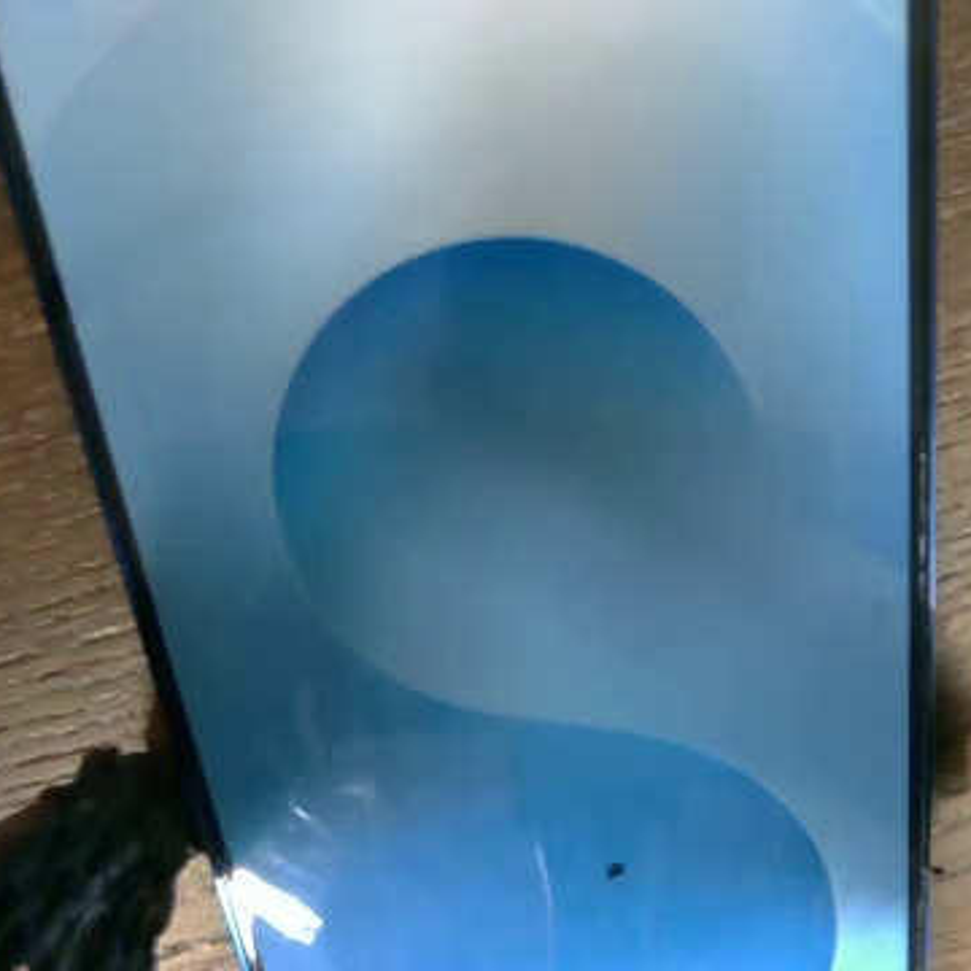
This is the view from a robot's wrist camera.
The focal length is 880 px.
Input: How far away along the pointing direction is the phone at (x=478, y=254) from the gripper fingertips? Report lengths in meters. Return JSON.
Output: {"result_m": 0.006}
